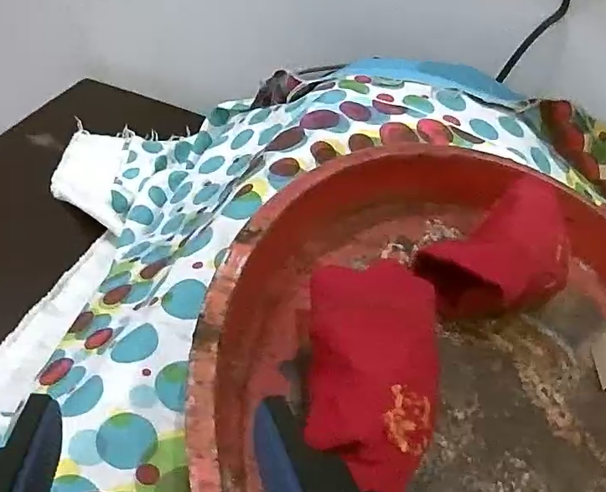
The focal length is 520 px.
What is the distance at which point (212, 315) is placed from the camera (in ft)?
0.619

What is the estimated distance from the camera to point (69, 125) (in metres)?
0.548

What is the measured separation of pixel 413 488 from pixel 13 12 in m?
0.755

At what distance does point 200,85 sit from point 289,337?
17.02 inches

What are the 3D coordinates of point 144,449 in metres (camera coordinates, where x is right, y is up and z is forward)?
(-0.059, -0.081, 0.184)

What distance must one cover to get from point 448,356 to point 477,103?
0.731 ft

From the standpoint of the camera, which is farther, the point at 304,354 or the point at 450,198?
the point at 450,198

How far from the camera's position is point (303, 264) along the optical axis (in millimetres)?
267

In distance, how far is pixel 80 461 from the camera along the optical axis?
0.174m

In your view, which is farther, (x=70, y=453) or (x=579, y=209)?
(x=579, y=209)

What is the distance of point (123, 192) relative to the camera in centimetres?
45.3

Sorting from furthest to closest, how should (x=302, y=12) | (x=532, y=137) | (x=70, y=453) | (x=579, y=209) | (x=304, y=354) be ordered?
1. (x=302, y=12)
2. (x=532, y=137)
3. (x=579, y=209)
4. (x=304, y=354)
5. (x=70, y=453)

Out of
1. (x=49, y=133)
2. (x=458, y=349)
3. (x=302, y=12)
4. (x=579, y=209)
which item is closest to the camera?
(x=458, y=349)

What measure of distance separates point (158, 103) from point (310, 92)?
11.31 inches

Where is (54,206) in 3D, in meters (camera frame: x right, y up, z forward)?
(-0.238, 0.040, 0.456)

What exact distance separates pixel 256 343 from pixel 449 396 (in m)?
0.097

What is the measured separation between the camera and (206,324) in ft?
0.607

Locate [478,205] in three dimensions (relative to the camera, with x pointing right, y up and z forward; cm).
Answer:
(11.7, 2.6, 32.7)

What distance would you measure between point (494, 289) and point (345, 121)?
162 mm

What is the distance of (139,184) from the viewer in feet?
1.532

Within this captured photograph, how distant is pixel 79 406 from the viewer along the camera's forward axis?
0.193m

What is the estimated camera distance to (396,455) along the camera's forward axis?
0.163 metres

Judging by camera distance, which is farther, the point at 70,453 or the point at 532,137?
the point at 532,137
